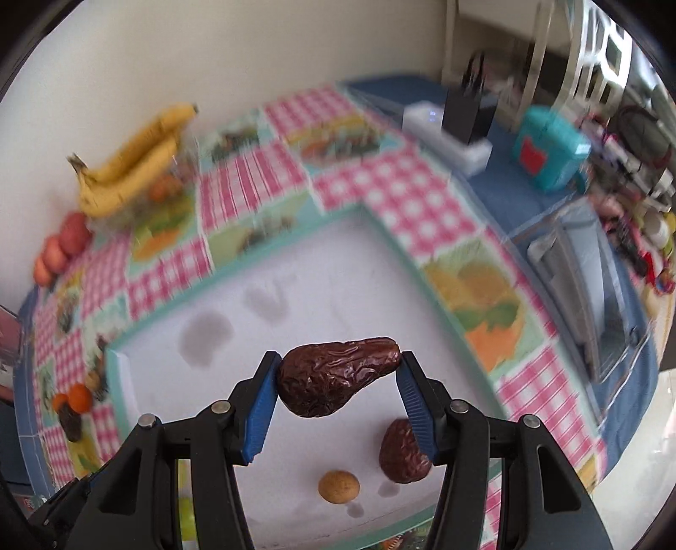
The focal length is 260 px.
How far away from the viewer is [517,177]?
0.237 meters

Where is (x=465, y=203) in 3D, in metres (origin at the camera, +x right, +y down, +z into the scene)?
(0.128, -0.087, 0.225)

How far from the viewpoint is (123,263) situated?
0.819ft

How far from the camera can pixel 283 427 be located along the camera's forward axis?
169 millimetres

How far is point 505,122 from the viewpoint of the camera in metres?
0.290

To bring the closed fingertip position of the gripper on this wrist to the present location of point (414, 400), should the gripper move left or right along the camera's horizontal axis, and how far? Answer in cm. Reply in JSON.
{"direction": "right", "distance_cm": 2.9}

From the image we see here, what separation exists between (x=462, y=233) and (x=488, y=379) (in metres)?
0.134

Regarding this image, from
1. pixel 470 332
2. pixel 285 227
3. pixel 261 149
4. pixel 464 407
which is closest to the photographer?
pixel 464 407

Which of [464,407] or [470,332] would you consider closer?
[464,407]

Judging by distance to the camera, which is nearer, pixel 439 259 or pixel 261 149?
pixel 439 259

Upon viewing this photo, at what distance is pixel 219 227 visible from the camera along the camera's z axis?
0.241 metres

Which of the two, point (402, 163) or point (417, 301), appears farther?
point (402, 163)

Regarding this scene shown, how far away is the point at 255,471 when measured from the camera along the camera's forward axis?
157mm

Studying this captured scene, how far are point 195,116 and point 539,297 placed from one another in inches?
20.87

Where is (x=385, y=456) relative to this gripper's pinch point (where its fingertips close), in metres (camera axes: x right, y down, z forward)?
(0.029, 0.068, 0.008)

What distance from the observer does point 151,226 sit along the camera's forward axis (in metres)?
0.267

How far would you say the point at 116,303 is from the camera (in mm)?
230

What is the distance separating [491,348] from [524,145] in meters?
0.248

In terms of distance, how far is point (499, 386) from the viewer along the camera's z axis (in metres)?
0.163

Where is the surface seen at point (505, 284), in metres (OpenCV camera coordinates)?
(0.148, -0.006, 0.193)

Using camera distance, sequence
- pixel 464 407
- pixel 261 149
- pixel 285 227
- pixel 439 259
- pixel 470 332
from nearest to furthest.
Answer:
pixel 464 407 → pixel 470 332 → pixel 439 259 → pixel 285 227 → pixel 261 149

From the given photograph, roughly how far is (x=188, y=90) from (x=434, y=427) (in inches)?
19.21

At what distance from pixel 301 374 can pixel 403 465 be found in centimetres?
9.4

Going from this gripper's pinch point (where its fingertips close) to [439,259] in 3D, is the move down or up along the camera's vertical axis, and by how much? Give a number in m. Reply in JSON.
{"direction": "up", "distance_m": 0.064}

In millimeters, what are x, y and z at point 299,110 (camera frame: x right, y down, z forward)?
(-58, -277, 326)

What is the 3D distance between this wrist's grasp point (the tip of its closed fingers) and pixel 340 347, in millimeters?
26

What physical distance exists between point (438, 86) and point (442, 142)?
0.241m
